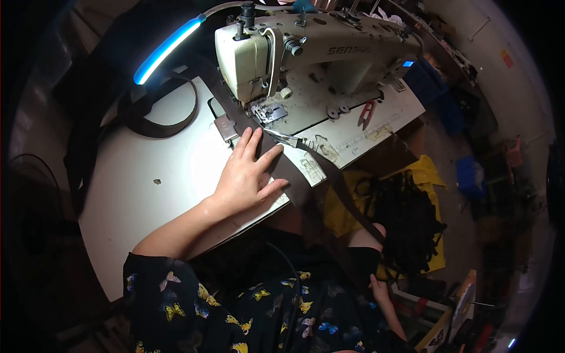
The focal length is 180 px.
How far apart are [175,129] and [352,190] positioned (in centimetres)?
108.1

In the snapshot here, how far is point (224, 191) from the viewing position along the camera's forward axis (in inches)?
11.61

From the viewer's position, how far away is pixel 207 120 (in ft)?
1.183

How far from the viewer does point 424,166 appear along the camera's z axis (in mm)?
1384

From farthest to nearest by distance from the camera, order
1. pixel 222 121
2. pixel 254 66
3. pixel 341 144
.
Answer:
pixel 341 144, pixel 222 121, pixel 254 66

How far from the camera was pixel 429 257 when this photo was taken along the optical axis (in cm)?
118.2

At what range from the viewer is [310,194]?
1.205 ft

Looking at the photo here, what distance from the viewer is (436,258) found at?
3.909ft

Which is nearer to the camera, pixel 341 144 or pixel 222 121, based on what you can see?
pixel 222 121

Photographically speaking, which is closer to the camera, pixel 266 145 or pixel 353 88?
pixel 266 145

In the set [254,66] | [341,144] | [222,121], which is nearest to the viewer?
[254,66]

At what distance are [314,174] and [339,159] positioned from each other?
0.070 meters

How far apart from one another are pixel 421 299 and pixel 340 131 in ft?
3.689

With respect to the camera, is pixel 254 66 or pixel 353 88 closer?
pixel 254 66

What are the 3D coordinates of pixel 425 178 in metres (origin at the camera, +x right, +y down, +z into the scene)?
(1.289, -0.058, 1.308)

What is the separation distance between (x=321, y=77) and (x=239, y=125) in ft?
0.889

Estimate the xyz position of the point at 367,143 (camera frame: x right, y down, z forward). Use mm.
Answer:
(205, -103, 412)

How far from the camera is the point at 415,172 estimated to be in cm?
130.0

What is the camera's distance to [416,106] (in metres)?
0.489

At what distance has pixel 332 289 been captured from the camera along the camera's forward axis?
30.1 cm

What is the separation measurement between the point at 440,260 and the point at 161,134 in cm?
220.7

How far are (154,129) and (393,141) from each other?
1015mm

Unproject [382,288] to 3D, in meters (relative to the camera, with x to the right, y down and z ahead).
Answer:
(0.331, 0.350, 0.481)
